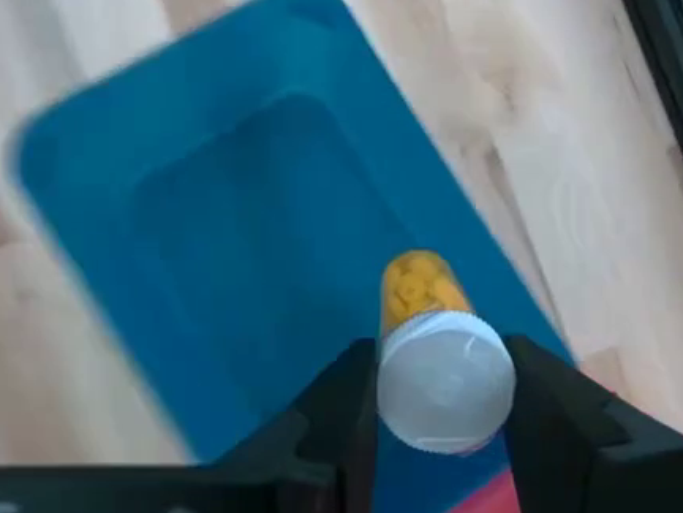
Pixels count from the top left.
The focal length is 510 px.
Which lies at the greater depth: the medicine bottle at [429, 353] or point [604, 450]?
the medicine bottle at [429, 353]
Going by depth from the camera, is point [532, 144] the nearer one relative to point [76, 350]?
no
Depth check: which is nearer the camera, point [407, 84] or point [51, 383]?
point [51, 383]
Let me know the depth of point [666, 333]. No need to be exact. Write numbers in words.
twenty-six centimetres
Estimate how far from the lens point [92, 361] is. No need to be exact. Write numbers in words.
twenty-three centimetres
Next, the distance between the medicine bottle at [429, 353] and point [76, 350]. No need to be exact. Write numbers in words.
nineteen centimetres
